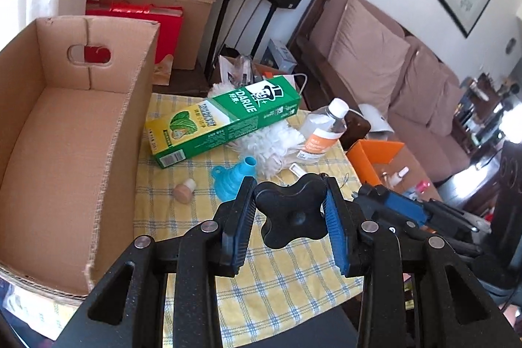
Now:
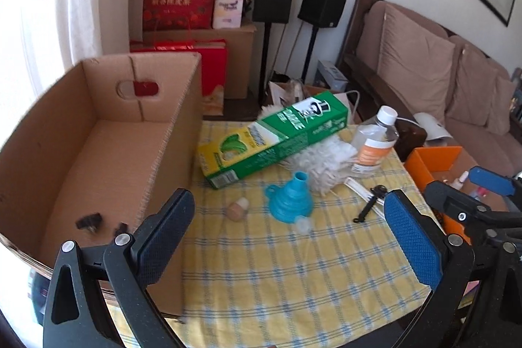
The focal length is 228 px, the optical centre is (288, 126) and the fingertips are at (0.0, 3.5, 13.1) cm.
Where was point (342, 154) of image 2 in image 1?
[290, 141]
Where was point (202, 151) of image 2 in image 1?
[151, 127]
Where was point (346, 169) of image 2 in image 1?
[292, 156]
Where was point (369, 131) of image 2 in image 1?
[319, 120]
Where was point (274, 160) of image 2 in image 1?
[223, 141]
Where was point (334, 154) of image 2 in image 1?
[282, 140]
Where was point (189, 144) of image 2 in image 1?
[139, 119]
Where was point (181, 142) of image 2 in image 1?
[134, 121]
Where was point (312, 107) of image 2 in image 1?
[265, 91]
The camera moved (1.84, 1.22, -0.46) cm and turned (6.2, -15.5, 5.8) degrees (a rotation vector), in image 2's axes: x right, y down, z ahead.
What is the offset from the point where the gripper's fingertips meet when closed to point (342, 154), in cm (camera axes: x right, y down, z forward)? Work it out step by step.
In image 1: (290, 141)
Lens distortion: too large to triangulate
Estimated depth ≈ 34.8 cm
Right of the camera ≈ 8.5 cm
Down from the camera ≈ 4.4 cm
Offset = (right, down, depth) − fingertips = (8.5, 4.4, 34.8) − (0.0, 3.5, 13.1) = (8.5, 0.9, 21.7) cm
If I closed now, would that point be between the fingertips? no
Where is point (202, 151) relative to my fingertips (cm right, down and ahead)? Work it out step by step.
In image 1: (151, 127)
Lens distortion: too large to triangulate
Estimated depth ≈ 31.2 cm
Right of the camera ≈ -12.5 cm
Down from the camera ≈ 3.6 cm
Offset = (right, down, depth) − fingertips = (-12.5, 3.6, 31.2) − (0.0, 3.5, 13.1) = (-12.5, 0.1, 18.1) cm
If I closed now, would that point be between the fingertips? no
